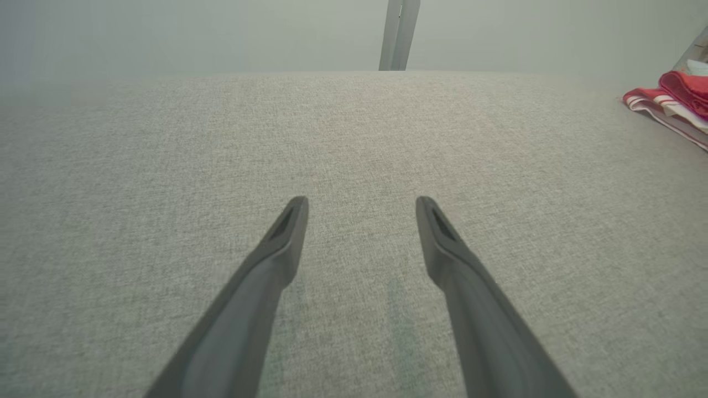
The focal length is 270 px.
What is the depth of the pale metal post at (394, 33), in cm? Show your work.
True size ≈ 7.2 cm
Edges: (383, 32), (413, 37)
Size in pixels = √((413 - 383)² + (37 - 32)²) = 30 px
Distance = focal length × true size / size in pixels = 270 × 7.2 / 30 = 64.8 cm
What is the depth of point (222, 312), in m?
0.061
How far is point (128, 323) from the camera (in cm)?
10.7
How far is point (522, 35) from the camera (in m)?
0.681
